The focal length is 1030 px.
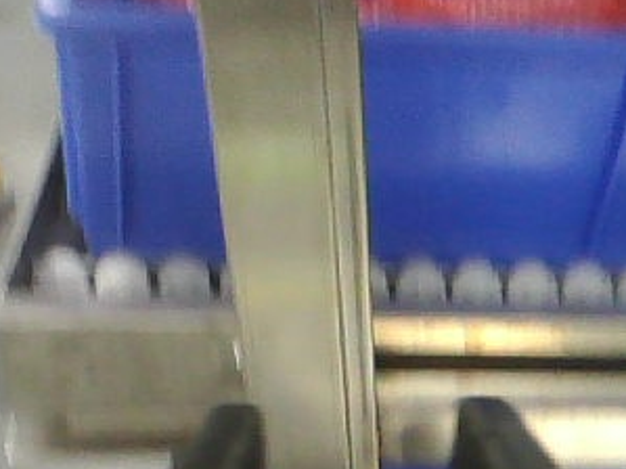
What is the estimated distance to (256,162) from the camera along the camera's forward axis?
17.59 inches

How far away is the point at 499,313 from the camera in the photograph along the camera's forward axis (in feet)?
1.93

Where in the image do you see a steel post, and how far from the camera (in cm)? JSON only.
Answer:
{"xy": [271, 70], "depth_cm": 42.6}

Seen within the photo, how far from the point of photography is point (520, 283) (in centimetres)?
63.0

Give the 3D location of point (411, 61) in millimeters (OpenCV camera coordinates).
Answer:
(55, -96, 568)

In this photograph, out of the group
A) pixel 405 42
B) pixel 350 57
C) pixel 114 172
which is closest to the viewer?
pixel 350 57

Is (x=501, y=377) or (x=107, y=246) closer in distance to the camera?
(x=501, y=377)

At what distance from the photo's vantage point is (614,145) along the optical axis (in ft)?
2.00

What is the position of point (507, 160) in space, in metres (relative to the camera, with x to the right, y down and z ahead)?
(0.117, -0.045, 0.614)

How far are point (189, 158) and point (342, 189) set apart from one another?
16.9cm

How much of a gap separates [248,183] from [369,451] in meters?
0.17

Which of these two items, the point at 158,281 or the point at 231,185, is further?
the point at 158,281

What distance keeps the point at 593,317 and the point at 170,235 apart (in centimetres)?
25.7

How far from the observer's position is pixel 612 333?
0.59 metres

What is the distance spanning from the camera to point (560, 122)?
1.966ft

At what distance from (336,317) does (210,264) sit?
167mm

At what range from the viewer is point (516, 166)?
617 mm

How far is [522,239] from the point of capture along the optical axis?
25.55 inches
